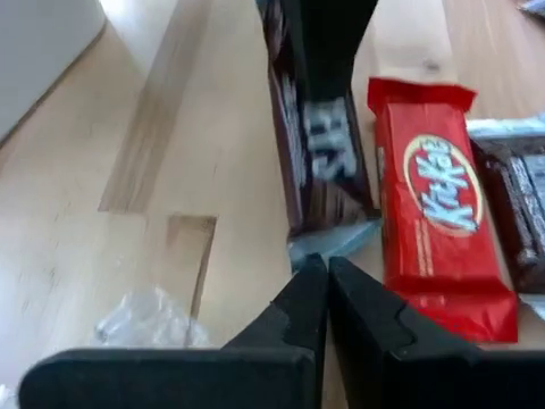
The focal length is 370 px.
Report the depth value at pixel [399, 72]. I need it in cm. Depth: 15 cm.
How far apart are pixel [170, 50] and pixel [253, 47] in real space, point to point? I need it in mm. Estimated: 37 mm.
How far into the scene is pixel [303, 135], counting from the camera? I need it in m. Approximately 0.10 m.
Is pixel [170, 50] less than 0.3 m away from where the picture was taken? yes
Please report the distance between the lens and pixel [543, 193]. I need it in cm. About 11 cm.
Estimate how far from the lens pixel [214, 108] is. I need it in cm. I'd estimate 15 cm.
